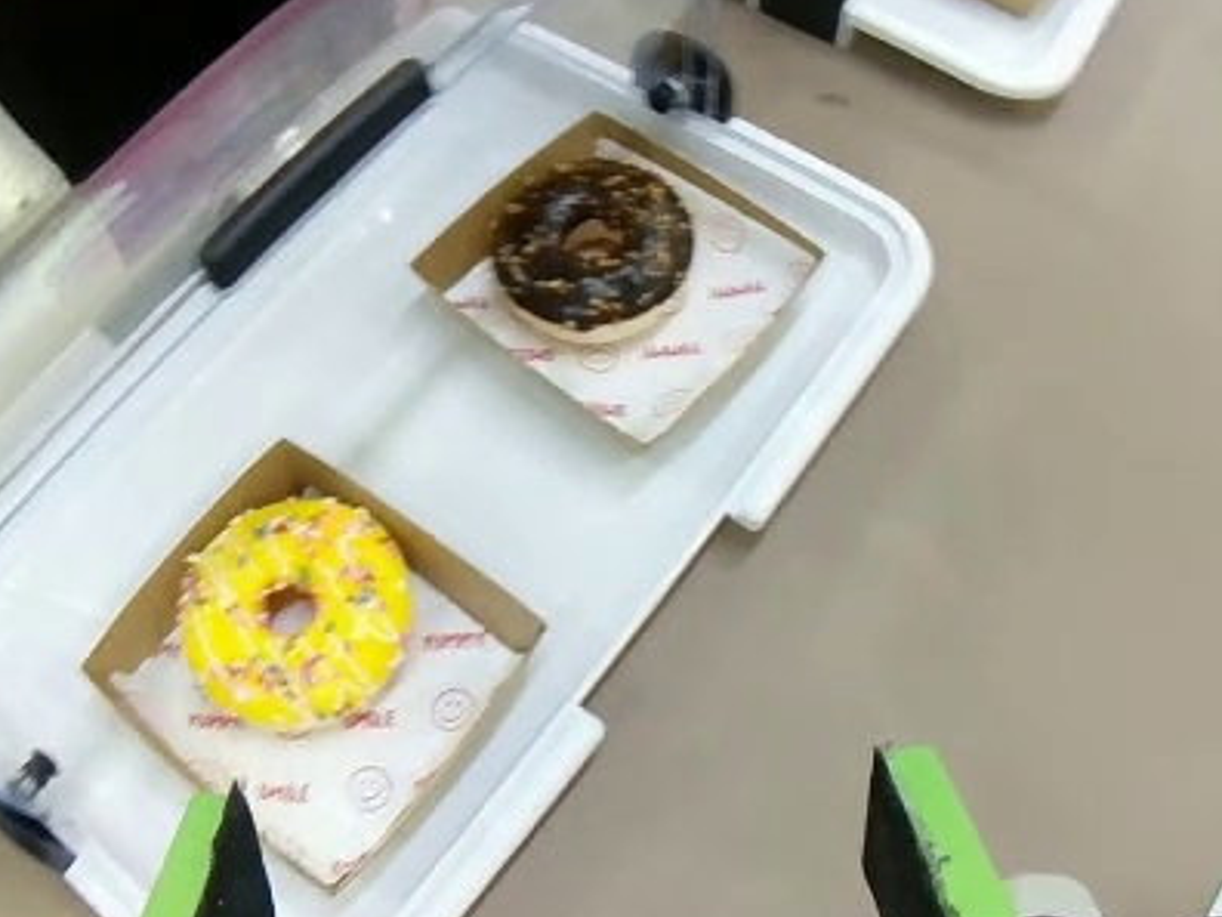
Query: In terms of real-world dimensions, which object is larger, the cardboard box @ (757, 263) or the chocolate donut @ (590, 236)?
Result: the cardboard box
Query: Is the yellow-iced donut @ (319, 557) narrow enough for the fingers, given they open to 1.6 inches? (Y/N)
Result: N
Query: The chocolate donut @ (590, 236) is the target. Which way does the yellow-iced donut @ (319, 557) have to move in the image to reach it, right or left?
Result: right
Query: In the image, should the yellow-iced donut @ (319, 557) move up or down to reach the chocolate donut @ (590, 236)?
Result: up
